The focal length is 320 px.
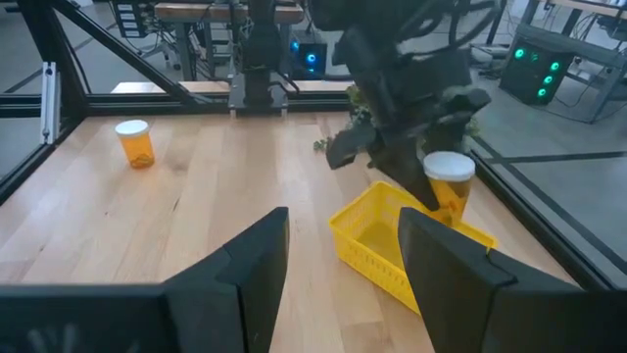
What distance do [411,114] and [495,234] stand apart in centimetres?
23.6

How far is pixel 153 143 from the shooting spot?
561 mm

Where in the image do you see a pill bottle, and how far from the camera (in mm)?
[450,183], 287 mm

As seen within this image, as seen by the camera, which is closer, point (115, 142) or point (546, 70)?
point (115, 142)

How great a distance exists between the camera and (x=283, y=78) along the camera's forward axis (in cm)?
68.0

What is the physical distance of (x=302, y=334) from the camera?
30.2 cm

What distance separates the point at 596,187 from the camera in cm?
217.1

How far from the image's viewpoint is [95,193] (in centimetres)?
44.8

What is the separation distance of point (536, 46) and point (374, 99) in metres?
3.884

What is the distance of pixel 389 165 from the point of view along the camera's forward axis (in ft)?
1.036

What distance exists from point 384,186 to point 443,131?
0.353 ft

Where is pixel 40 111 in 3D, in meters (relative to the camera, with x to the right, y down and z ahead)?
(-0.527, -0.125, 0.608)

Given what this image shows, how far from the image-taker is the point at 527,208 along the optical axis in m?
0.446

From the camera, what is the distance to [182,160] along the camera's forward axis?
527 millimetres

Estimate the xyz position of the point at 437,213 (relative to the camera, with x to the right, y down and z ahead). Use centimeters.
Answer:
(12.2, 3.6, 31.1)

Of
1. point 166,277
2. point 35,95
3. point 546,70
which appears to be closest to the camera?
point 166,277

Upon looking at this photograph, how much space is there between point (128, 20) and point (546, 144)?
3235 millimetres

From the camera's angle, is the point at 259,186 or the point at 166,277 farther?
the point at 259,186
